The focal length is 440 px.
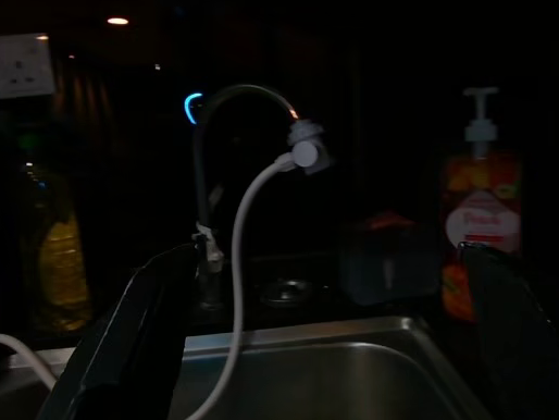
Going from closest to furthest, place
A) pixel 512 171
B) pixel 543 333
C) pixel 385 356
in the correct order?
pixel 543 333 → pixel 512 171 → pixel 385 356

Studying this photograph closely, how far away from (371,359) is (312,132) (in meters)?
0.283

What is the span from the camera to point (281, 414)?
0.555 metres

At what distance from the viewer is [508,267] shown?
0.086 metres

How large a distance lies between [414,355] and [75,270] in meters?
0.432

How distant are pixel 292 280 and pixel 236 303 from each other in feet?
0.342

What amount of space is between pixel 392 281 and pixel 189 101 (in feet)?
1.205

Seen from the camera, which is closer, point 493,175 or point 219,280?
point 493,175

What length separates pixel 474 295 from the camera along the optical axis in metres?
0.099

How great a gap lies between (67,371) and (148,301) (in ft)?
0.052

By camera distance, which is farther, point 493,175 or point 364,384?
point 364,384

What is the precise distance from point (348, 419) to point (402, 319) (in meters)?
0.141

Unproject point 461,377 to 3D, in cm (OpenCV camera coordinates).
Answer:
(18.1, 16.6, 43.6)

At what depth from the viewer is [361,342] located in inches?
21.46

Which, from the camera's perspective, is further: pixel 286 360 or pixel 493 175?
pixel 286 360

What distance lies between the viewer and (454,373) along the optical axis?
447mm

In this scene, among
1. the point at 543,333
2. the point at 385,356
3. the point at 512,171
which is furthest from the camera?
the point at 385,356

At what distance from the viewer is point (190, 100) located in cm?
60.8

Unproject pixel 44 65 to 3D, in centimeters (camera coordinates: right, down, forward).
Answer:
(-31.3, -19.2, 58.3)

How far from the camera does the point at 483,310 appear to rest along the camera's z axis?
0.094 meters

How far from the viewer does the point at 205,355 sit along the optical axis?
1.786ft

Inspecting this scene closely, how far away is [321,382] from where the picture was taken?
55.1 cm

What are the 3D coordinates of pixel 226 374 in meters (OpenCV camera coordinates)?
(-0.063, 0.195, 0.531)
